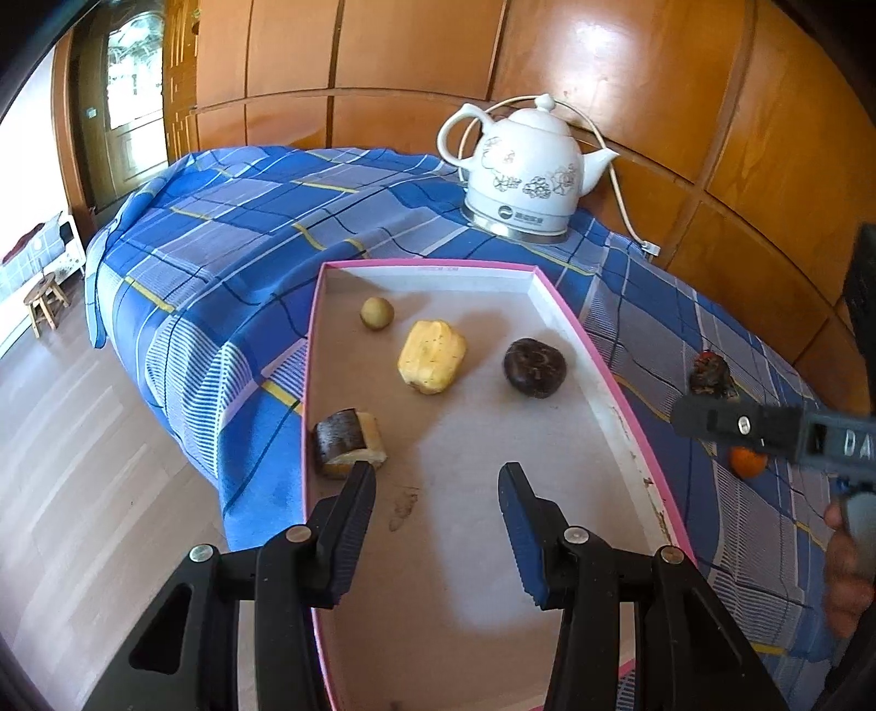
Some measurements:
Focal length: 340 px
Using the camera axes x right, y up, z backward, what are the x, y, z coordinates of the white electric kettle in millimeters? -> (105, 242, -319)
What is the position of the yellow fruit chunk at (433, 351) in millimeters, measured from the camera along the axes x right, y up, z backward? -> (-1, 17, -199)
